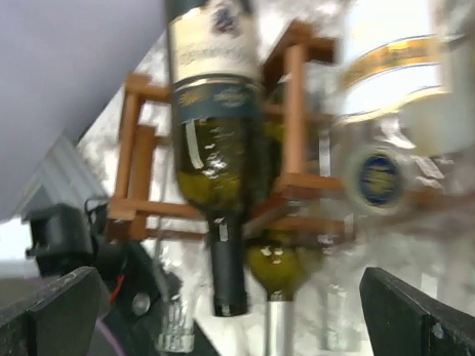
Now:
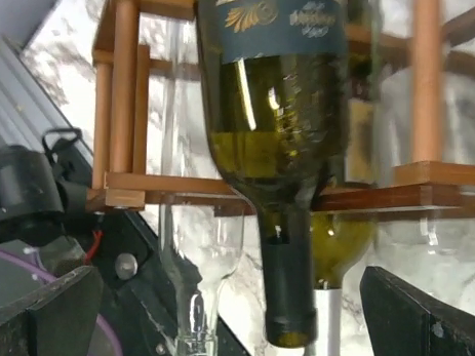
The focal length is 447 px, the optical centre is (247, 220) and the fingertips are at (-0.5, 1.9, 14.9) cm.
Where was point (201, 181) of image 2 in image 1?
[176, 208]
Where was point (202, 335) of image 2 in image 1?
[180, 331]
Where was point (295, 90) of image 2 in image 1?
[222, 140]
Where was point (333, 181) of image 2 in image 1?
[255, 203]
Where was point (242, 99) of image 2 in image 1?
[188, 146]
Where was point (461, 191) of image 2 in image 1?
[321, 196]
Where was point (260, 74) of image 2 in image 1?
[203, 133]
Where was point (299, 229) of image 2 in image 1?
[235, 234]
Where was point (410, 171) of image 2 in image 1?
[284, 181]
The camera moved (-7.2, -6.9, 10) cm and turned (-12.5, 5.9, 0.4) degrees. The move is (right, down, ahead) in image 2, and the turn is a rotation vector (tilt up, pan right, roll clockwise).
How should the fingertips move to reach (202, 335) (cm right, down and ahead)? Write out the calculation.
Match in image 1: (180, 331)
Lens distortion: small
Corrected for the turn = (180, 331) rotated by (12.5, -5.9, -0.4) degrees = (135, 233)
Parallax in y = 233 − 335 = -102 px
Pixels from centre = 233 − 220 = 13 px
Depth = (focal length × move down − pixels from centre × move ahead) / parallax = (447 × (-6.9) − 13 × 10) / (-102) = (-3084.3 − 130) / (-102) = -3214.3 / (-102) = 31.5 cm
Right of the camera = (x − centre x) × depth / focal length = (202 − 247) × 31.5 / 447 = -3.2 cm
Down from the camera = (y − centre y) × depth / focal length = (335 − 220) × 31.5 / 447 = 8.1 cm
From the fingertips = (right, down, depth) − fingertips = (-3.2, 8.1, 31.5) − (-0.5, 1.9, 14.9) = (-2.7, 6.2, 16.6) cm
Would closing now pinch that exact spot? no
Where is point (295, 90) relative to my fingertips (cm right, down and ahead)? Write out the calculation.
Match in image 1: (222, 140)
Lens distortion: small
Corrected for the turn = (222, 140) rotated by (12.5, -5.9, -0.4) degrees = (171, 32)
Parallax in x = 171 − 295 = -124 px
Pixels from centre = 171 − 247 = -76 px
Depth = (focal length × move right − pixels from centre × move ahead) / parallax = (447 × (-7.2) − (-76) × 10) / (-124) = (-3218.4 − (-760)) / (-124) = -2458.4 / (-124) = 19.8 cm
Right of the camera = (x − centre x) × depth / focal length = (295 − 247) × 19.8 / 447 = 2.1 cm
Down from the camera = (y − centre y) × depth / focal length = (90 − 220) × 19.8 / 447 = -5.8 cm
From the fingertips = (right, down, depth) − fingertips = (2.1, -5.8, 19.8) − (-0.5, 1.9, 14.9) = (2.6, -7.7, 4.9) cm
Would closing now pinch that exact spot? no
